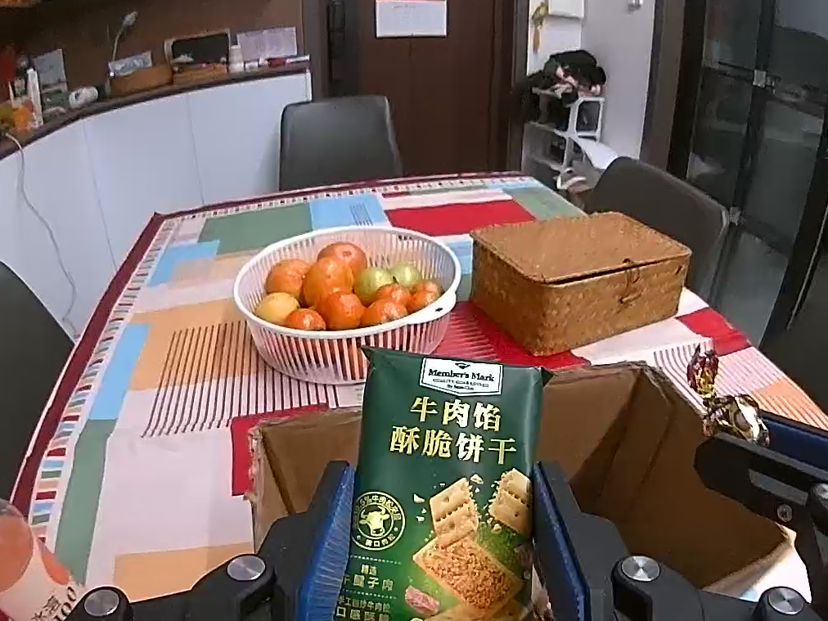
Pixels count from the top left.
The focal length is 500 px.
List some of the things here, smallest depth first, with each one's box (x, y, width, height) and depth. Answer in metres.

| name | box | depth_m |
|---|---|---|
| white plastic fruit basket | [233, 226, 228, 159] | 0.479 |
| orange fruit | [283, 308, 43, 23] | 0.481 |
| orange fruit | [317, 291, 47, 40] | 0.489 |
| orange fruit | [360, 298, 48, 28] | 0.494 |
| brown wicker box | [470, 212, 221, 143] | 0.504 |
| orange fruit | [301, 257, 52, 51] | 0.562 |
| green fruit | [353, 267, 42, 39] | 0.564 |
| orange fruit | [407, 280, 35, 33] | 0.572 |
| orange fruit | [264, 259, 47, 42] | 0.587 |
| orange fruit | [317, 241, 51, 36] | 0.631 |
| black chair | [587, 157, 140, 138] | 0.812 |
| black chair | [279, 95, 124, 96] | 1.513 |

